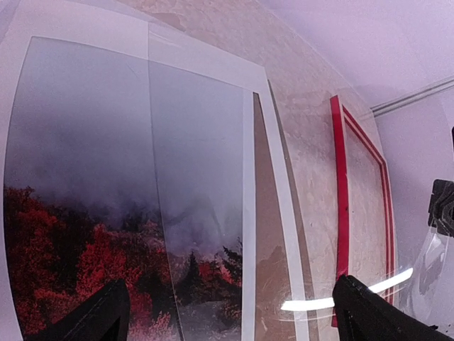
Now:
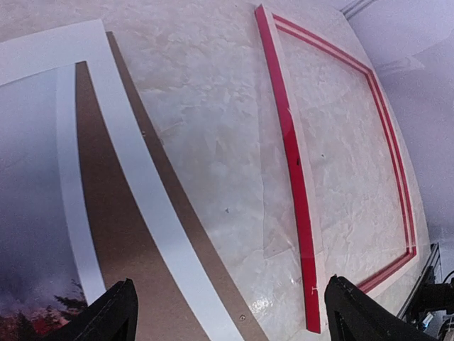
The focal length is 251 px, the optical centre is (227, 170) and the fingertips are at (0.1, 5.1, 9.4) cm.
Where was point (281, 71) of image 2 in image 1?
[345, 148]
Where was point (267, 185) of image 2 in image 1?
[328, 217]
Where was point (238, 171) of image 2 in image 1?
[318, 203]
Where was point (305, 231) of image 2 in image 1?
[343, 255]
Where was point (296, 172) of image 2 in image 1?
[344, 215]
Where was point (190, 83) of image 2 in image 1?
[302, 137]
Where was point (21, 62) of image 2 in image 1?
[219, 68]
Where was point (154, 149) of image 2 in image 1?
[289, 170]
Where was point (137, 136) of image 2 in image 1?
[282, 158]
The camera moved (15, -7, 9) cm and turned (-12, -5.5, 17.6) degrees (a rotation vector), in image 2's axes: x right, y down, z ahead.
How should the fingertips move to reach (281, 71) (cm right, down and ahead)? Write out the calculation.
In image 1: (345, 148)
Lens distortion: too large to triangulate
Depth ≈ 28.4 cm
Right of the camera ≈ 6.6 cm
Down from the camera ≈ -12.1 cm
Offset = (right, down, depth) - fingertips = (6.6, -12.1, 28.4) - (0.1, 5.1, 9.4) = (6.5, -17.2, 19.0) cm
Would the fingertips close on that exact spot? no
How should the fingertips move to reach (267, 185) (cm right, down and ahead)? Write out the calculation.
In image 1: (328, 217)
Lens distortion: too large to triangulate
Depth ≈ 25.1 cm
Right of the camera = (x - centre x) · depth / focal length = (267 - 227) · 25.1 / 251 = 4.0 cm
Down from the camera = (y - centre y) · depth / focal length = (185 - 170) · 25.1 / 251 = 1.5 cm
Offset = (right, down, depth) - fingertips = (4.0, 1.5, 25.1) - (0.1, 5.1, 9.4) = (3.9, -3.6, 15.7) cm
Would the fingertips close on that exact spot? no
